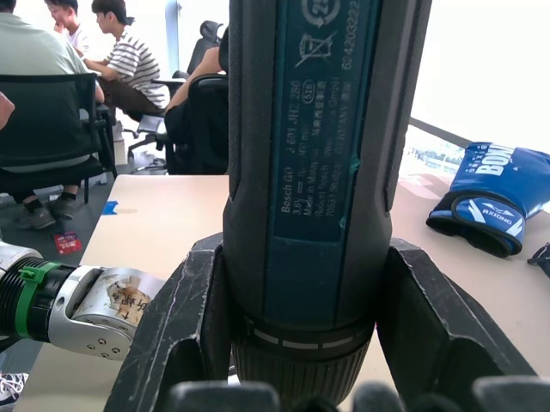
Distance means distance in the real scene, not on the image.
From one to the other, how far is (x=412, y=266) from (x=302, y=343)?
28 millimetres

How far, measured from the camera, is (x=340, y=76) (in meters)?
0.06

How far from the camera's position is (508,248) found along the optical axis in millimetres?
478

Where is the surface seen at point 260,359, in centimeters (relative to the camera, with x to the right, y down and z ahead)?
(-0.4, 3.5, 7.7)

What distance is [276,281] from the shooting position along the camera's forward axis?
0.222 ft

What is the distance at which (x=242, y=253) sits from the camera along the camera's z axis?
0.07 m

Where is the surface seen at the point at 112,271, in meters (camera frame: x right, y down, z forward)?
(-0.120, 0.049, 0.245)

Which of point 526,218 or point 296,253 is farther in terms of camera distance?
point 526,218

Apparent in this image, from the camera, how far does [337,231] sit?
6.3 centimetres

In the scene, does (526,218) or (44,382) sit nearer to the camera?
(44,382)

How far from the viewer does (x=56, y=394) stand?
25.1cm

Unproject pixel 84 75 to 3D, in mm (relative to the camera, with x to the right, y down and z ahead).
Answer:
(-772, -519, 1351)

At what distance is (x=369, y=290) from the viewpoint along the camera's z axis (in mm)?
72

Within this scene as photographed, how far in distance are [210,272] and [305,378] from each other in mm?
33

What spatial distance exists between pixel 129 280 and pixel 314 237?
214mm

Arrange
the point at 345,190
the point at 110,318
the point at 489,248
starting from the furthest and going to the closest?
the point at 489,248, the point at 110,318, the point at 345,190

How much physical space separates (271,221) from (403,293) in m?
0.03

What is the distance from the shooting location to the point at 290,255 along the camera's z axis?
0.07m

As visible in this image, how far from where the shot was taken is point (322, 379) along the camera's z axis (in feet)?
0.25

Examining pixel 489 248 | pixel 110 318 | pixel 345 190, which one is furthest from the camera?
pixel 489 248

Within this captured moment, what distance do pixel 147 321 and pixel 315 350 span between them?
35 millimetres

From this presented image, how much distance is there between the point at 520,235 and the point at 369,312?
1.747ft
